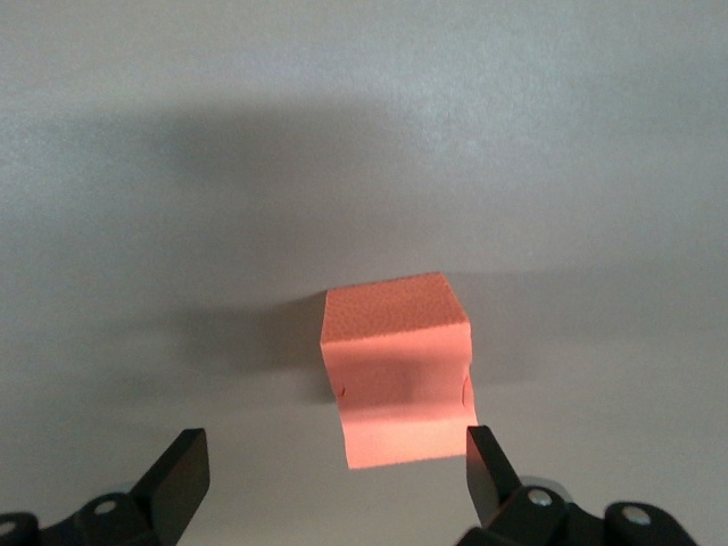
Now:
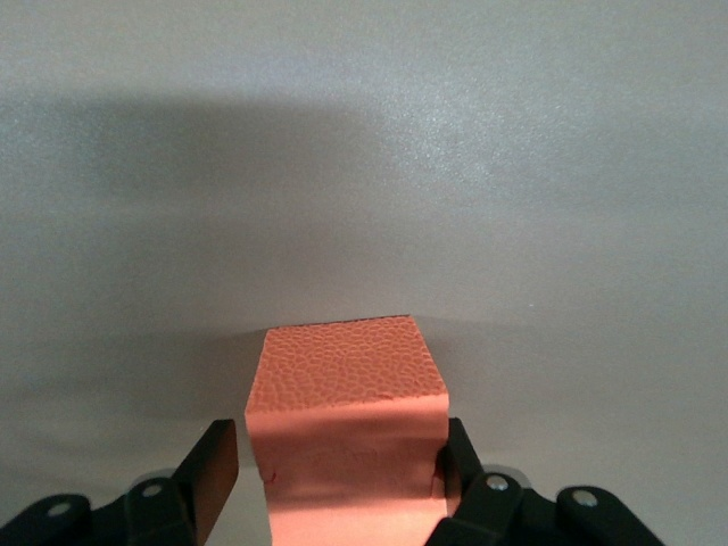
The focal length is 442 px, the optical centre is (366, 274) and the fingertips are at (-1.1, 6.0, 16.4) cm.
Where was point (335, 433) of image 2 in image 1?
[387, 356]
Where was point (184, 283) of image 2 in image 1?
[252, 263]
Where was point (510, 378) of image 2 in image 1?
[522, 316]
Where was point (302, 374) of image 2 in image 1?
[358, 318]
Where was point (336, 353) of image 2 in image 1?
[383, 302]
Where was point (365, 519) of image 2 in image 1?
[413, 423]
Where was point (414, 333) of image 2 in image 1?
[444, 285]
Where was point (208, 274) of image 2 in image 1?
[269, 254]
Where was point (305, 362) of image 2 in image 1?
[360, 310]
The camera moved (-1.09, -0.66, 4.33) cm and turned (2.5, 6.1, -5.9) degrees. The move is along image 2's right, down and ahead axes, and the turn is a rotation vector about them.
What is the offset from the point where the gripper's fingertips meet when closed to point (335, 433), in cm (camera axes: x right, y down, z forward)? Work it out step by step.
In image 1: (387, 356)
Lens distortion: small
Without the rotation = (387, 356) rotated by (-2.5, -6.1, 5.9) degrees = (330, 376)
Shift in y = 376 - 433 = -57 px
Pixels from centre = 376 - 274 = 102 px
Depth = (focal length × move down - pixels from centre × move ahead) / shift = (442 × (-0.66) - 102 × 4.33) / (-57) = (-291.72 - 441.66) / (-57) = -733.38 / (-57) = 12.9 cm
Right of the camera = (x - centre x) × depth / focal length = (335 - 366) × 12.9 / 442 = -0.9 cm
Down from the camera = (y - centre y) × depth / focal length = (433 - 274) × 12.9 / 442 = 4.6 cm
Offset = (right, down, depth) - fingertips = (-0.9, 4.6, 12.9) - (-1.1, 6.0, 16.4) = (0.2, -1.4, -3.5) cm
Between the fingers? maybe
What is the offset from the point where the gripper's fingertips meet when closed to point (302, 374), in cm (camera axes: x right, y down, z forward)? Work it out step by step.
In image 1: (358, 318)
Lens distortion: small
Without the rotation = (358, 318) rotated by (-2.5, -6.1, 5.9) degrees = (305, 334)
Shift in y = 334 - 374 = -40 px
Pixels from centre = 334 - 274 = 60 px
Depth = (focal length × move down - pixels from centre × move ahead) / shift = (442 × (-0.66) - 60 × 4.33) / (-40) = (-291.72 - 259.8) / (-40) = -551.52 / (-40) = 13.8 cm
Right of the camera = (x - centre x) × depth / focal length = (302 - 366) × 13.8 / 442 = -2.0 cm
Down from the camera = (y - centre y) × depth / focal length = (374 - 274) × 13.8 / 442 = 3.1 cm
Offset = (right, down, depth) - fingertips = (-2.0, 3.1, 13.8) - (-1.1, 6.0, 16.4) = (-0.9, -2.9, -2.6) cm
Between the fingers? no
